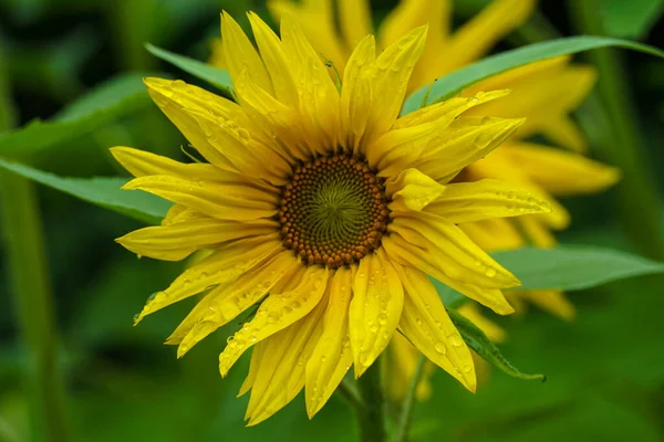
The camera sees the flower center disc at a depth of 51.2 centimetres.
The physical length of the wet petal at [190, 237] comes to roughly 5.3 centimetres.
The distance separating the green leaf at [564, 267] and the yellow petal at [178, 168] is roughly 14.8 centimetres.
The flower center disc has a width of 3.7 centimetres.
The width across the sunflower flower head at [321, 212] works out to 14.1 centimetres.
